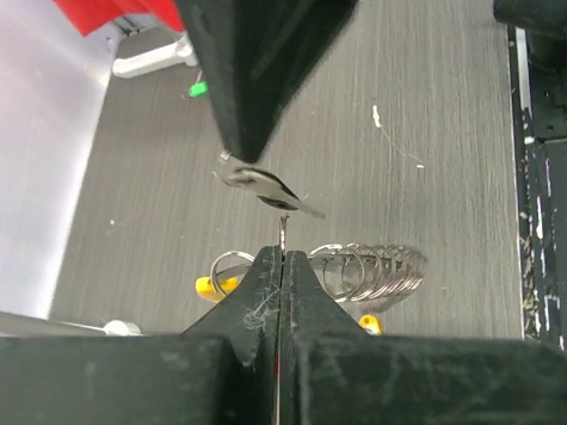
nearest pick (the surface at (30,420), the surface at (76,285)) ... surface at (30,420)
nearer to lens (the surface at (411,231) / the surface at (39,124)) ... surface at (411,231)
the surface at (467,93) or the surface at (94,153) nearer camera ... surface at (467,93)
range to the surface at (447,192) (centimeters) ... 49.4
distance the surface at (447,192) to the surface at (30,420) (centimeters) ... 50.0
